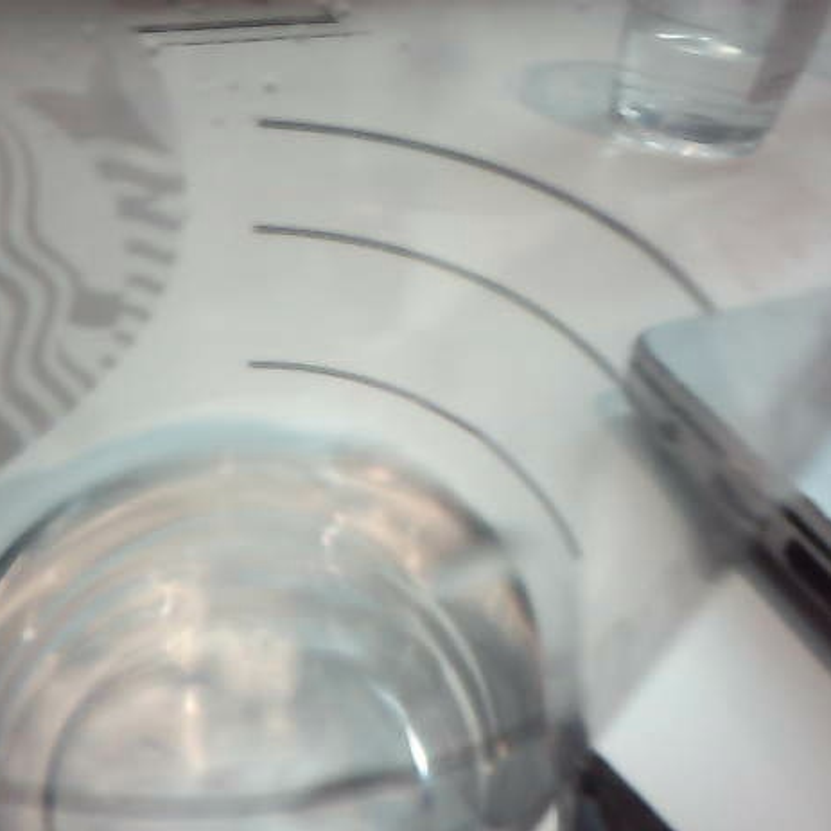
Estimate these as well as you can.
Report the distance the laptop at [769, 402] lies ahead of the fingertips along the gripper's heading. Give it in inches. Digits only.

3.0

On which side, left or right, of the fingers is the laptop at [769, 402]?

right

